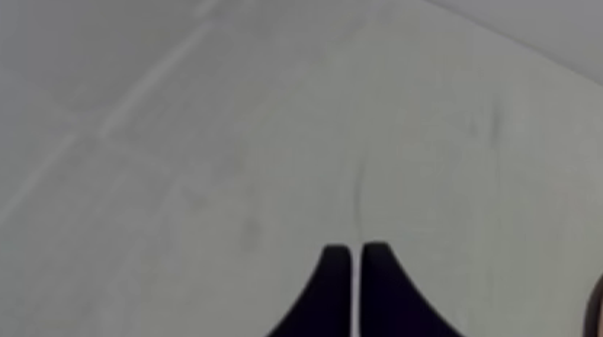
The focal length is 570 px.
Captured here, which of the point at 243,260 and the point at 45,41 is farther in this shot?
the point at 45,41

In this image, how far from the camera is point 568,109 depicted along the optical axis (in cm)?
55.3

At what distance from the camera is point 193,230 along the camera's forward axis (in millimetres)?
346

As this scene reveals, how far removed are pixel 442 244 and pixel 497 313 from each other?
0.062 m

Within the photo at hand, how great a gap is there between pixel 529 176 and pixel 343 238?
19.1cm

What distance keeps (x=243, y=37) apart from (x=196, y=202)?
20.4cm

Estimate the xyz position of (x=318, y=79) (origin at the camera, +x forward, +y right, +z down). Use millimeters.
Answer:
(482, 15, -77)

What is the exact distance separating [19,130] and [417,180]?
299 millimetres

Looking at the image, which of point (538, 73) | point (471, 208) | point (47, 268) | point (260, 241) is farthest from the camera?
point (538, 73)

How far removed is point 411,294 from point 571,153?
18.38 inches

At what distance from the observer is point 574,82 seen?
1.974ft

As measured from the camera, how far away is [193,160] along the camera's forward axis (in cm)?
38.7

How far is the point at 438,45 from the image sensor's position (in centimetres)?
57.8

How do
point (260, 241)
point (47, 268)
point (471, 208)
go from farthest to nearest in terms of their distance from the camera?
1. point (471, 208)
2. point (260, 241)
3. point (47, 268)

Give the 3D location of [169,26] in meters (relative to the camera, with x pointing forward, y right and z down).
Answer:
(0.495, -0.122, -0.128)

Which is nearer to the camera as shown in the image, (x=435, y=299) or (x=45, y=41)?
(x=435, y=299)

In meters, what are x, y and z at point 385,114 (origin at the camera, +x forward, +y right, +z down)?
(0.467, 0.071, -0.046)

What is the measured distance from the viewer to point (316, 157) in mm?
413

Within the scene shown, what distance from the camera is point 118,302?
30.0cm

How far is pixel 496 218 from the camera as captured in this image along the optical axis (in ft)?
1.332

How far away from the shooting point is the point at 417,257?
0.365m

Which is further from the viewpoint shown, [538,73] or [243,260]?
[538,73]

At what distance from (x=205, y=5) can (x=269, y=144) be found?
0.199m
